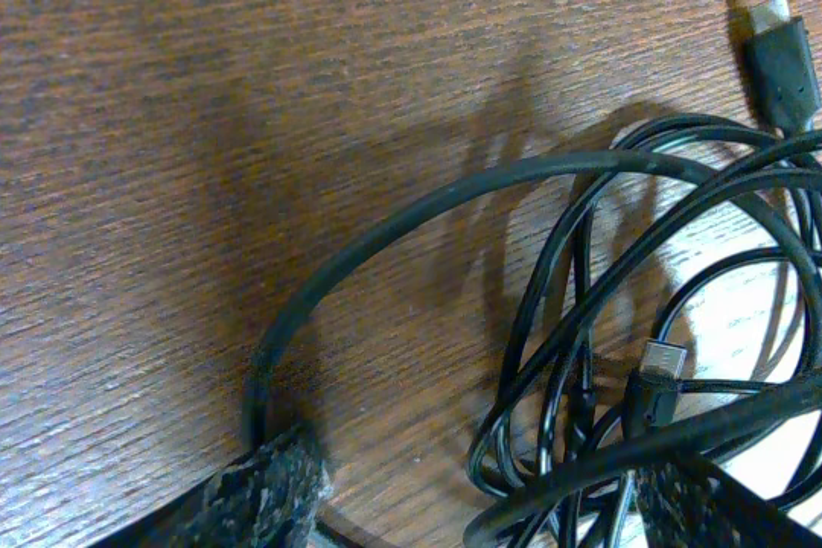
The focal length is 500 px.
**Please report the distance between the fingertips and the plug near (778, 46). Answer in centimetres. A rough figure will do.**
approx. 12 cm

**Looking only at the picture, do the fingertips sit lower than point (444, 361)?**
yes

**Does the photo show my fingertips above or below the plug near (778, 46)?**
below

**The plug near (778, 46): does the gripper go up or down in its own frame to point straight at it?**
up

